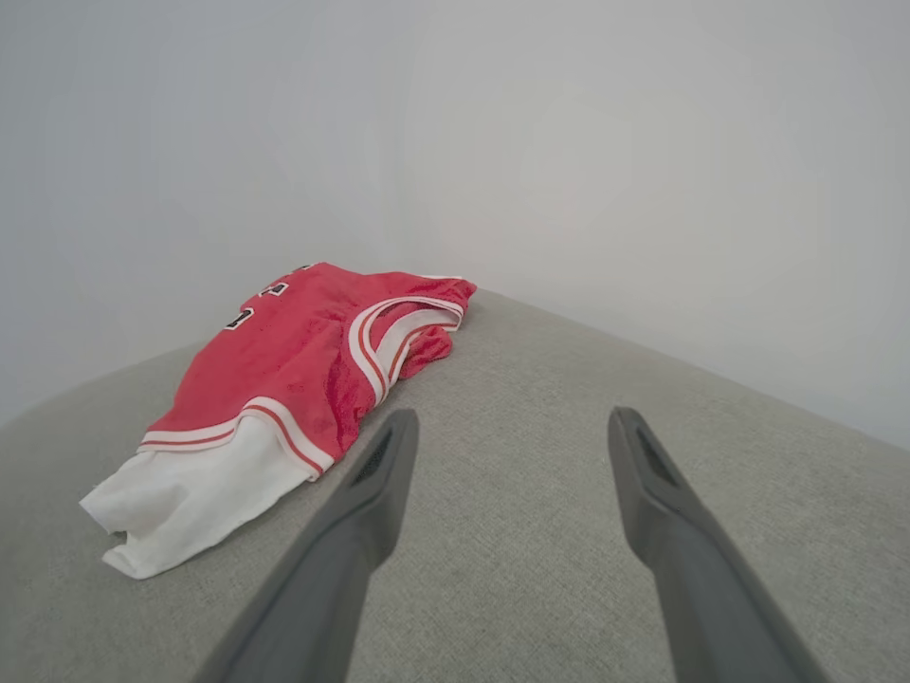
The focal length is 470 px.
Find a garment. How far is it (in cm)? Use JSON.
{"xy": [283, 389], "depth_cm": 28.8}
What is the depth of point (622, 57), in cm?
50.0
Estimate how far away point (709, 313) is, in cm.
52.6
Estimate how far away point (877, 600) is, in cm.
20.9
